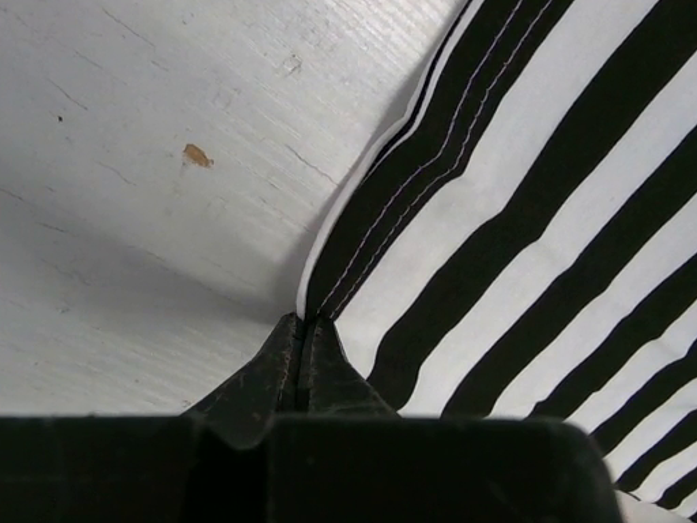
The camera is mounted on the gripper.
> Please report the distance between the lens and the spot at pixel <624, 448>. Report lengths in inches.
8.8
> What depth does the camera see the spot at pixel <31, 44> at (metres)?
0.102
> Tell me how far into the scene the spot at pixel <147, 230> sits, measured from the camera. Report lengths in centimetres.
12.8
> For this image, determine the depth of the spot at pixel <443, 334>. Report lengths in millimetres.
167
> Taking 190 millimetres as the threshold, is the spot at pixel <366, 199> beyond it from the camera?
no
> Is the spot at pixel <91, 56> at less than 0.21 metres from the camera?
yes
